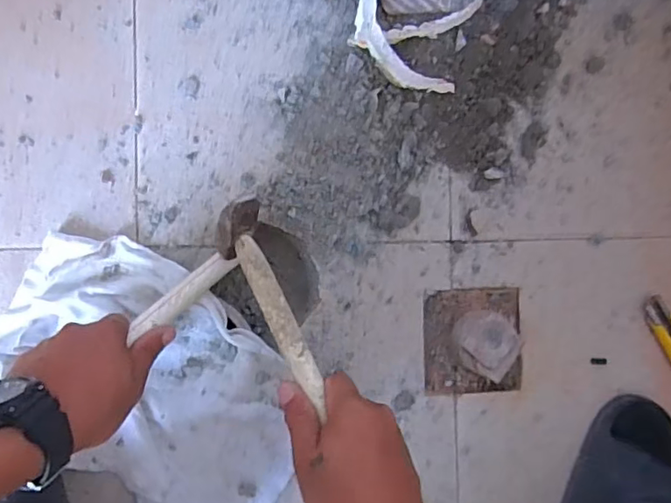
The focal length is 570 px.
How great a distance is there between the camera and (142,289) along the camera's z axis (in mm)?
504

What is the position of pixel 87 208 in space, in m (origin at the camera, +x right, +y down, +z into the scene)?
(-0.222, -0.038, 0.506)

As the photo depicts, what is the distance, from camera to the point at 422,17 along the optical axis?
566 millimetres

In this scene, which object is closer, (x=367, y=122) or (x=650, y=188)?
(x=367, y=122)

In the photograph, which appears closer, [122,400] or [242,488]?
[122,400]

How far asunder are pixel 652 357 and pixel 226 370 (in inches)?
17.74

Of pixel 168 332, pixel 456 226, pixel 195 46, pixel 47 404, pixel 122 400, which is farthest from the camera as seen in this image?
pixel 456 226

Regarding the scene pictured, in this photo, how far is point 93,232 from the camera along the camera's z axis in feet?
1.668

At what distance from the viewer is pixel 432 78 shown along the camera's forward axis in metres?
0.554

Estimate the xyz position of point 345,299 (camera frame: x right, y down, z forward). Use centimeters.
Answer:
(0.9, 4.6, 55.5)

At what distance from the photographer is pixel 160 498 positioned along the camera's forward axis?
19.94 inches

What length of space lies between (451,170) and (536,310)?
0.169 meters

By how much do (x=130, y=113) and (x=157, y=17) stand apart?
0.093 meters

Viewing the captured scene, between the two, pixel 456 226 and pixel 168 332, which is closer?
pixel 168 332

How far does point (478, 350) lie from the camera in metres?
0.539

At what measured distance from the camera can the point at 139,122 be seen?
0.513 m

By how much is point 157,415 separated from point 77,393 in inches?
5.43

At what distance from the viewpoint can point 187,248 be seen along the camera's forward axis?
1.708 ft

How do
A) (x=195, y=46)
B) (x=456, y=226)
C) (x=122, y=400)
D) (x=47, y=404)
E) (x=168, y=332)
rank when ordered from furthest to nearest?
(x=456, y=226) → (x=195, y=46) → (x=168, y=332) → (x=122, y=400) → (x=47, y=404)

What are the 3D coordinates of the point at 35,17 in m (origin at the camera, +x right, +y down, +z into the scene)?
(-0.267, -0.208, 0.496)

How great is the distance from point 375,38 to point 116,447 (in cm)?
43.7

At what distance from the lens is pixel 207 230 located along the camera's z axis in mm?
526

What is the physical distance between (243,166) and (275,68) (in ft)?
0.324
